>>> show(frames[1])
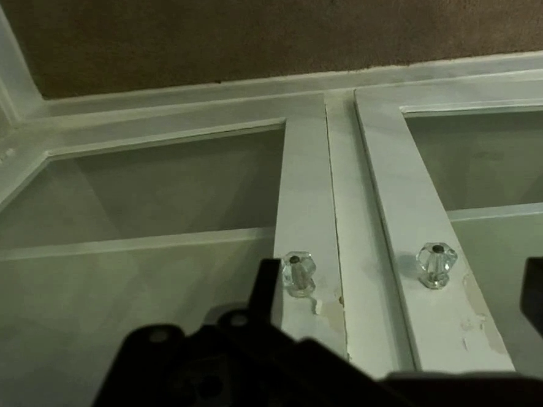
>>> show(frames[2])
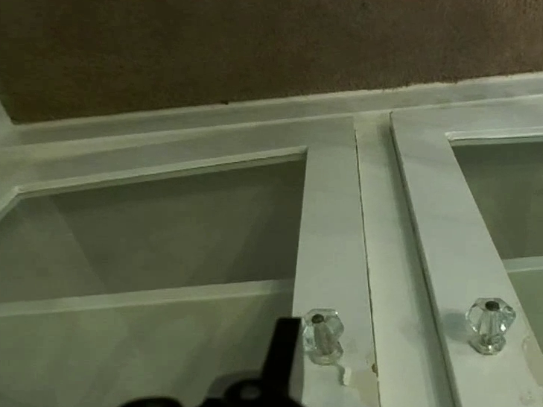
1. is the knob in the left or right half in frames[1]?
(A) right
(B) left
(A)
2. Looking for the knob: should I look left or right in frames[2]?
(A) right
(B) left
(A)
